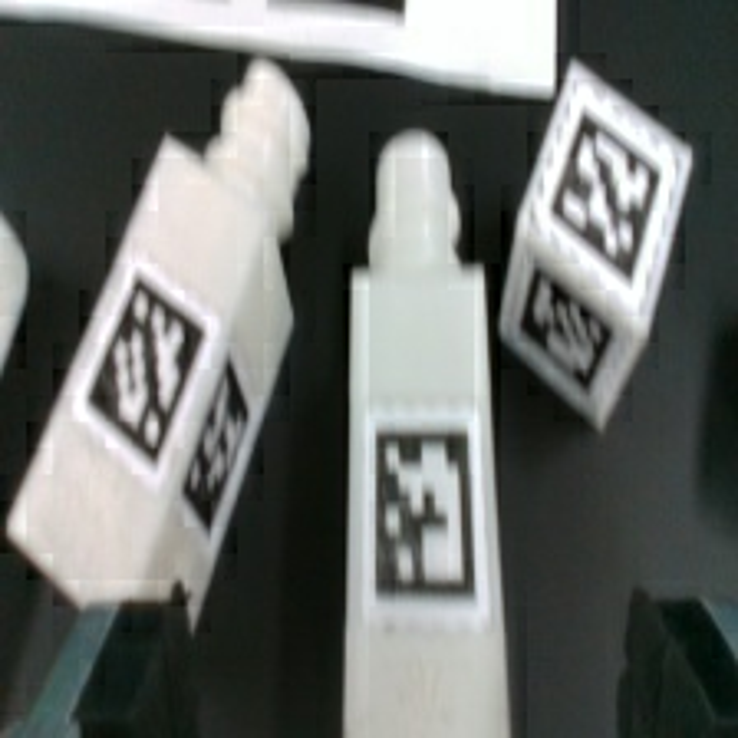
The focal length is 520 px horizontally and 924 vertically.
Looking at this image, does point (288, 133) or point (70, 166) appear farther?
point (70, 166)

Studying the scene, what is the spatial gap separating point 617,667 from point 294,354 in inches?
3.72

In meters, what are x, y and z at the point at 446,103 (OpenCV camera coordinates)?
(0.023, -0.047, 0.168)

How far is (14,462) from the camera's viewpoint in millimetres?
145

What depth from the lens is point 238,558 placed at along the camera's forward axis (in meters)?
0.14

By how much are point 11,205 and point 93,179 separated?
27mm

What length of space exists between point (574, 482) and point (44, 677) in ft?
0.45

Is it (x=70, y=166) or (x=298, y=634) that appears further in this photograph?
(x=70, y=166)

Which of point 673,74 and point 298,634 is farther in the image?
point 673,74

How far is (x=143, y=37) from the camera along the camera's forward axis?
0.594 feet

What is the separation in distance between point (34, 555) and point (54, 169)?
90mm

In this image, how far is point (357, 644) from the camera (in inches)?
3.94

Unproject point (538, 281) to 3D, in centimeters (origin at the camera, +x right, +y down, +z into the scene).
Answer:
(4.0, -1.1, 12.7)

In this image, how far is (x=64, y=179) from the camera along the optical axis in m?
0.17

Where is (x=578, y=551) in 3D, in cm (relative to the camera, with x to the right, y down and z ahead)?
(5.1, 2.7, 13.2)

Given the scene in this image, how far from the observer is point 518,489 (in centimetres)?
13.7

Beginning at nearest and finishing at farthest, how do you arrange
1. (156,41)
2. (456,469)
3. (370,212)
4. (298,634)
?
(456,469), (298,634), (370,212), (156,41)

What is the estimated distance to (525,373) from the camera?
0.474ft

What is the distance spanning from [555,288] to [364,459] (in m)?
0.05

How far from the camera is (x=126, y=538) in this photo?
10.8 centimetres

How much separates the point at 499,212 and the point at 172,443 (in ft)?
0.33

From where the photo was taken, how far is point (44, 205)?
0.17 metres

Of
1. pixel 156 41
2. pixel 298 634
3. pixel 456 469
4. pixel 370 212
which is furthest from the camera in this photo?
pixel 156 41
